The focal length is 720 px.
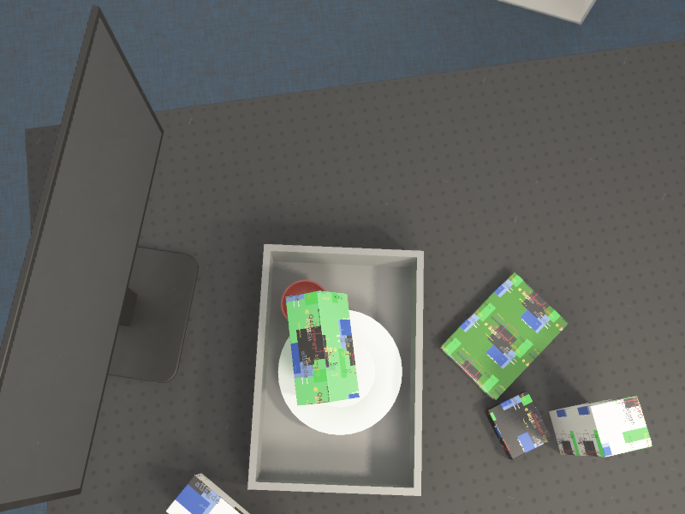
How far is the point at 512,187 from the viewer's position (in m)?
1.286

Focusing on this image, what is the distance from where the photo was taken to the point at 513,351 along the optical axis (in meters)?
1.193

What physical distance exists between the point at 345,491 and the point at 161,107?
1.539m

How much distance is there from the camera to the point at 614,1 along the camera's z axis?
2388 mm

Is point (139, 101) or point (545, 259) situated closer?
point (139, 101)

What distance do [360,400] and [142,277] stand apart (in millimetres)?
419

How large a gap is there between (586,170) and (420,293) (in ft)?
1.321

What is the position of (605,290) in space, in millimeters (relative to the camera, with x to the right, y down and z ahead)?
(454, 58, 1244)

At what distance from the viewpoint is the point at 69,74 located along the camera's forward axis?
7.460 feet

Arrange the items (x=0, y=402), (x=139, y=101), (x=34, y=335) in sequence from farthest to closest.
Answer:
(x=139, y=101)
(x=34, y=335)
(x=0, y=402)

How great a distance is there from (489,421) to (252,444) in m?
0.388

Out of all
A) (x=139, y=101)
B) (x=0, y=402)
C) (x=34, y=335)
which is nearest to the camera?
(x=0, y=402)

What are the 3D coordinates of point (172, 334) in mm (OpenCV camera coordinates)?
(-282, 128, 1197)

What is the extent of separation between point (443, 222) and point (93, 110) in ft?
2.069

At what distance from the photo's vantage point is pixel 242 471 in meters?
1.156

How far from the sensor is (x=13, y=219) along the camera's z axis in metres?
2.153

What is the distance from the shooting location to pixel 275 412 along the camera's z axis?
1.177 meters

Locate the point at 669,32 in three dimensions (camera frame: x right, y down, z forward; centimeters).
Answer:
(107.0, -73.3, 236.4)

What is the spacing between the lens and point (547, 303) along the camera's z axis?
3.985 feet

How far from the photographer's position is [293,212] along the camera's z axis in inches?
49.79

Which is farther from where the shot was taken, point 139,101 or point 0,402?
point 139,101

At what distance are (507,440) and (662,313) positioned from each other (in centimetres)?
35.7
